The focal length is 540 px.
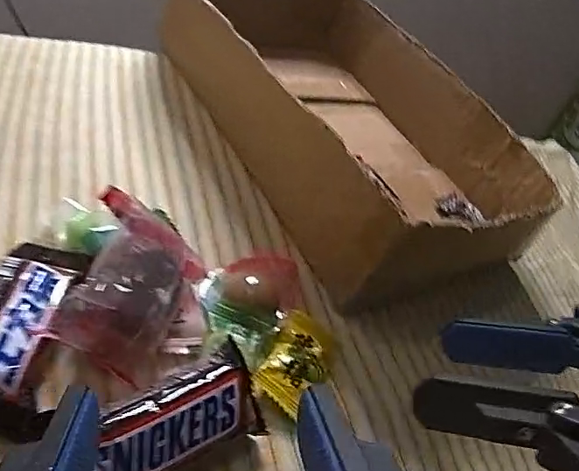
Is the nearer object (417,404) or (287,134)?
(417,404)

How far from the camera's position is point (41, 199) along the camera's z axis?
8.89 inches

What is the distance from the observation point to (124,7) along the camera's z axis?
0.608 metres

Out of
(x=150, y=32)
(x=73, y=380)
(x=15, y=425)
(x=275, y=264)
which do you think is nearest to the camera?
(x=15, y=425)

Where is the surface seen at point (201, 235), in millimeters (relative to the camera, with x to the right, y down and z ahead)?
(-41, 0, 251)

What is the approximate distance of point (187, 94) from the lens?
334mm

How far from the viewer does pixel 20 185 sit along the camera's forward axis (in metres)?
0.226

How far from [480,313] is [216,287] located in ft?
0.528

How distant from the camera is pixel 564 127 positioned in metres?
0.958

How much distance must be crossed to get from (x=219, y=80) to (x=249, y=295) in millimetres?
144

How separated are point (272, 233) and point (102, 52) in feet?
0.590

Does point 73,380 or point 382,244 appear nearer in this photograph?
point 73,380

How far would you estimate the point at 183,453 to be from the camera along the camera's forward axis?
152 millimetres

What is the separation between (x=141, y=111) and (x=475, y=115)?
0.228 m

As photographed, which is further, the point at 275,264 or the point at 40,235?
the point at 275,264

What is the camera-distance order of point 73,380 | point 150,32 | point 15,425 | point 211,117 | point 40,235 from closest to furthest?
point 15,425
point 73,380
point 40,235
point 211,117
point 150,32

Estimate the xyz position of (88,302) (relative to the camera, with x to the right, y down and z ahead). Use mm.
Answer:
(-65, 22, 166)

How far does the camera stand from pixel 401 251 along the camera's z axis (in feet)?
0.744

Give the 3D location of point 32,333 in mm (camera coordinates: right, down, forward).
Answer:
(-83, 32, 159)

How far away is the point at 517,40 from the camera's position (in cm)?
81.1

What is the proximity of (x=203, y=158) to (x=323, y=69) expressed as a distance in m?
0.182

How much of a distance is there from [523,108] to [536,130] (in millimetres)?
79

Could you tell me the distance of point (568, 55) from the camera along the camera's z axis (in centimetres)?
85.8
